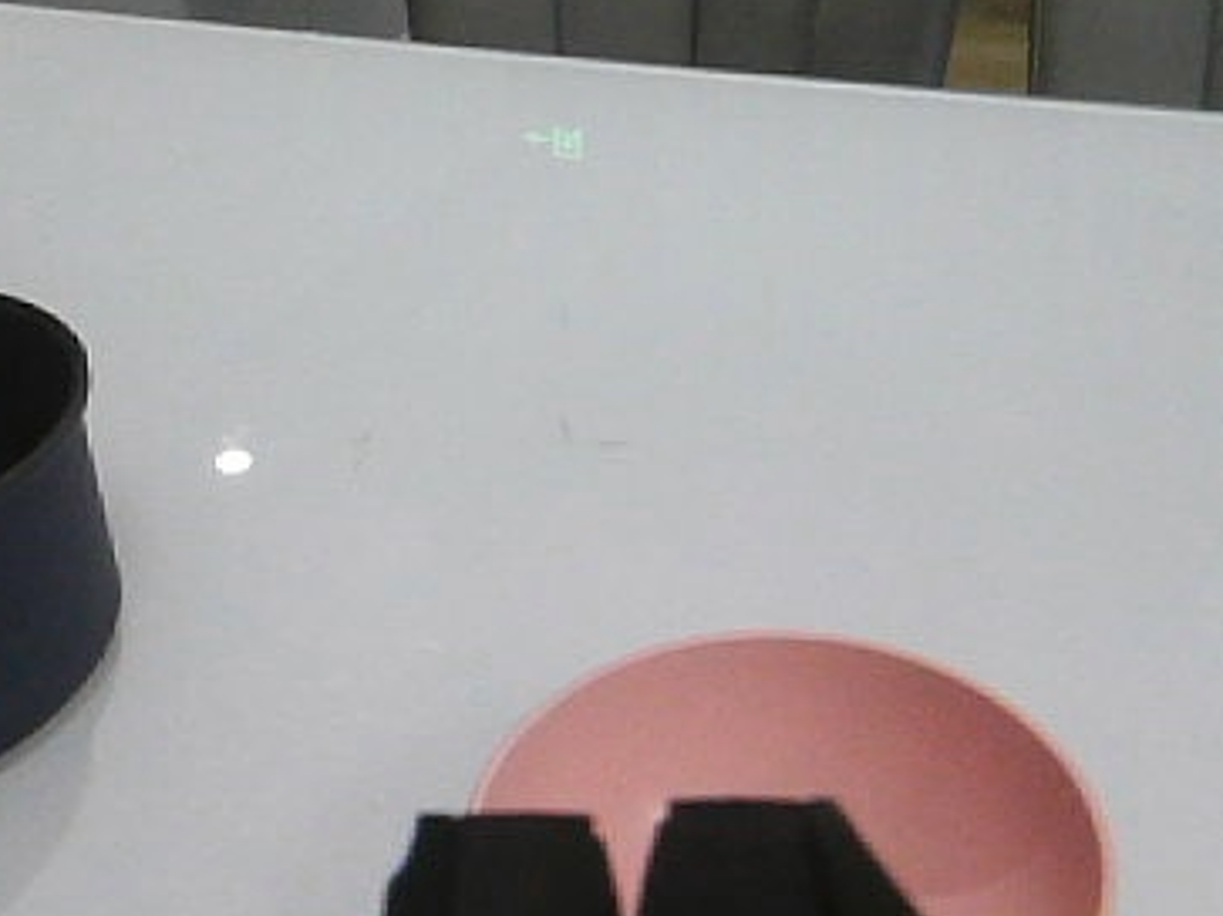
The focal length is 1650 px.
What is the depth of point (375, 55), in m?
0.978
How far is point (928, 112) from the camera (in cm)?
85.8
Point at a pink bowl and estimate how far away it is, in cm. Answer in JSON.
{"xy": [992, 836], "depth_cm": 37.8}
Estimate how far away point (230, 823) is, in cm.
43.8
